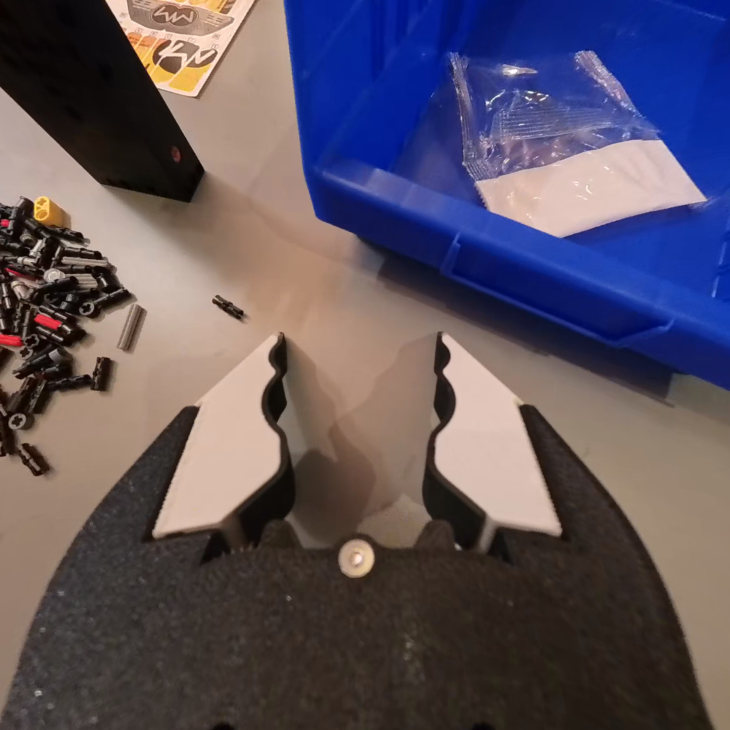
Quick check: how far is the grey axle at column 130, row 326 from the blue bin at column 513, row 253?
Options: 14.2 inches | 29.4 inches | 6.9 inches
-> 6.9 inches
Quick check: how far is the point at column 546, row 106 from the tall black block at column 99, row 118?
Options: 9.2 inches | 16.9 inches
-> 9.2 inches
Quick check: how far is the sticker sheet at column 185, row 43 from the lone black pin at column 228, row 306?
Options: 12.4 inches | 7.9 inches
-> 7.9 inches
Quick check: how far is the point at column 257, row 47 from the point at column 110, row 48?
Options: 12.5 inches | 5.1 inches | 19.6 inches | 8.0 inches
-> 5.1 inches
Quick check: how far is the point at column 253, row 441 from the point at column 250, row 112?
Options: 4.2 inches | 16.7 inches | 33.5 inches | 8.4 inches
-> 8.4 inches
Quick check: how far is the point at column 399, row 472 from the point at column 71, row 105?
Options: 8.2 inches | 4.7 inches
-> 8.2 inches
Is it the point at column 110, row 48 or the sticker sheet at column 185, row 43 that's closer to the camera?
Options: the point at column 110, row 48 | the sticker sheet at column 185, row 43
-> the point at column 110, row 48
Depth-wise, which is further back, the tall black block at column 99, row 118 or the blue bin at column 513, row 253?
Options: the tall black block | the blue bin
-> the tall black block
